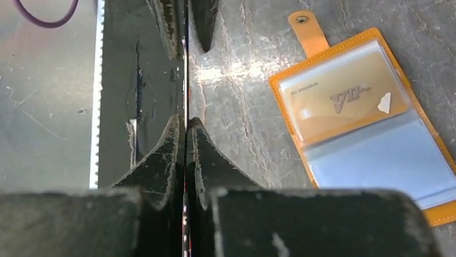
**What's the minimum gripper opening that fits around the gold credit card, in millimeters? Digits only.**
60

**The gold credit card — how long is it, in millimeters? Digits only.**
91

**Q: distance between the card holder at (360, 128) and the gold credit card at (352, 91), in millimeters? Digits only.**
32

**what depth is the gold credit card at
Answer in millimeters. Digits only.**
297

